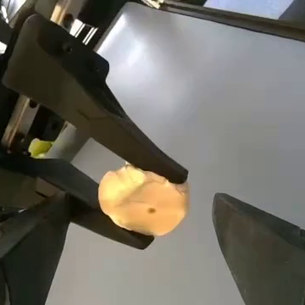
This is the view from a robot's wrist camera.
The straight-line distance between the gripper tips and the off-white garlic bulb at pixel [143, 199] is 1.8 centimeters.
